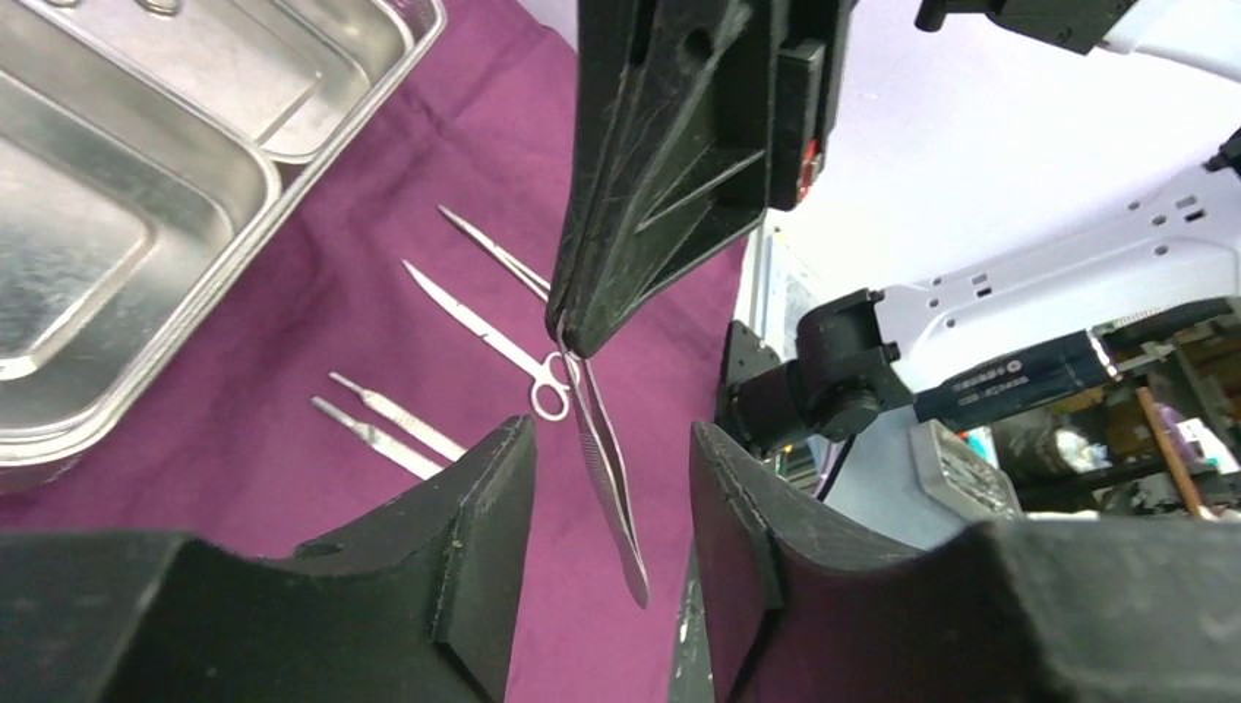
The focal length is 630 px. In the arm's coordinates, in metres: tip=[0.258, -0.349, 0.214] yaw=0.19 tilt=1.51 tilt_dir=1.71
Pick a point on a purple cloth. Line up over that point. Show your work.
Purple cloth: at (226, 462)
Going straight down, the gripper lands at: (337, 599)
Offset right in the image ≈ -0.061 m
Offset up in the image ≈ 0.045 m
Image right, in the arm's axes = (cos(yaw), sin(yaw)) = (cos(0.19), sin(0.19)) = (0.982, 0.189)
Image up, in the arm's axes = (-sin(yaw), cos(yaw)) = (-0.189, 0.982)
Move = offset right · image right + offset up · image up = -0.061 · (0.982, 0.189) + 0.045 · (-0.189, 0.982) = (-0.068, 0.033) m
New position = tip + move = (0.258, -0.349) + (-0.068, 0.033) = (0.190, -0.316) m
Distance to move = √((-0.068)² + 0.033²) = 0.076 m
Lined up before the move (within 0.02 m)? 0.076 ≥ 0.02, so no
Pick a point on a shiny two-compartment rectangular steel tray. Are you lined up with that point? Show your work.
Shiny two-compartment rectangular steel tray: at (179, 101)
Going straight down, the gripper lands at: (337, 599)
Offset right in the image ≈ -0.131 m
Offset up in the image ≈ 0.171 m
Image right, in the arm's axes = (cos(yaw), sin(yaw)) = (cos(0.19), sin(0.19)) = (0.982, 0.189)
Image up, in the arm's axes = (-sin(yaw), cos(yaw)) = (-0.189, 0.982)
Move = offset right · image right + offset up · image up = -0.131 · (0.982, 0.189) + 0.171 · (-0.189, 0.982) = (-0.161, 0.143) m
New position = tip + move = (0.258, -0.349) + (-0.161, 0.143) = (0.097, -0.206) m
Distance to move = √((-0.161)² + 0.143²) = 0.215 m
Lined up (within 0.02 m)? 0.215 ≥ 0.02, so no
